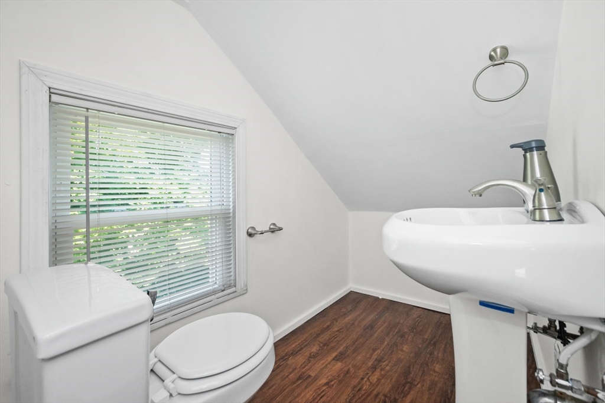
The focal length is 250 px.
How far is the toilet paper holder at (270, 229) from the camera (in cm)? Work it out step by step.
Edge pixels: (246, 234), (282, 227)
Real size ≈ 21.0 cm
Size in the image = sqrt((282 - 246)^2 + (234 - 227)^2) = 37 px
Distance from the camera = focal length * real size / size in the image = 250 * 21.0 / 37 = 141.9 cm
